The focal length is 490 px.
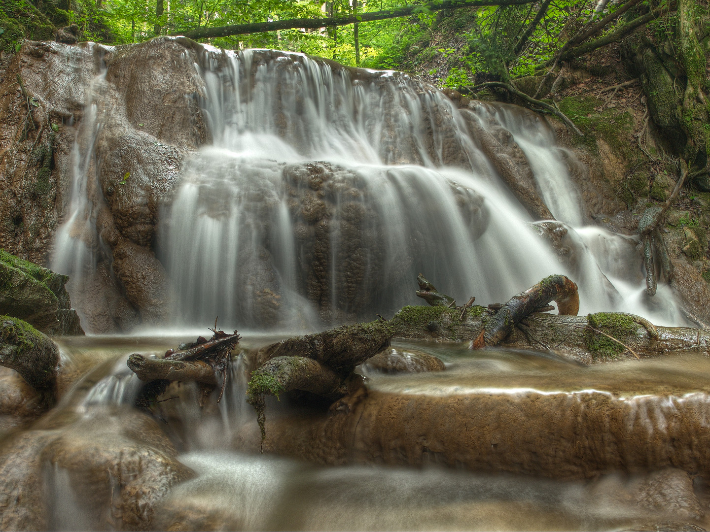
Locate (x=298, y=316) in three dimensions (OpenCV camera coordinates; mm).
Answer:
(-713, 649, 6291)

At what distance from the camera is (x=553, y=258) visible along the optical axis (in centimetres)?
692

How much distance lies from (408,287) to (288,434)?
366 cm

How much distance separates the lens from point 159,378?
10.6ft

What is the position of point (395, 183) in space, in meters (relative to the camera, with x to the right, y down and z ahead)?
(0.56, -1.13, 6.79)

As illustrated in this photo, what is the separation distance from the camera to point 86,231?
6842 millimetres

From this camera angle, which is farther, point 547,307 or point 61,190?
point 61,190

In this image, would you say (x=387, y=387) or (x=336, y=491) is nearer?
(x=336, y=491)

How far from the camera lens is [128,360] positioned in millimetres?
3051

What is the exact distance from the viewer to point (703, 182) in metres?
8.13

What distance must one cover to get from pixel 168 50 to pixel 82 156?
8.49 feet

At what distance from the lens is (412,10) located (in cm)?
1065

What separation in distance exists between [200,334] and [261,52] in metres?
5.95

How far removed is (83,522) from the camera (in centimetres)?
266

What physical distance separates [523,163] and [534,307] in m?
5.52

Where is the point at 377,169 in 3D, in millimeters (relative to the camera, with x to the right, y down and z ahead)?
(324, -1378, 7030)

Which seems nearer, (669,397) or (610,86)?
(669,397)

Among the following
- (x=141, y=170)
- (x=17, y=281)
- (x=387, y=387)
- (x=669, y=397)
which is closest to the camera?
(x=669, y=397)

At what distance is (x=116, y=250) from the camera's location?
6493 millimetres

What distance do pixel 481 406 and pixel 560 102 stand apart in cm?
971

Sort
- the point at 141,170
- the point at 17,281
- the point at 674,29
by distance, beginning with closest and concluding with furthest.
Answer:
the point at 17,281
the point at 141,170
the point at 674,29

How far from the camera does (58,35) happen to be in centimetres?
968

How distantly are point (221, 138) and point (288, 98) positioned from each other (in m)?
1.71
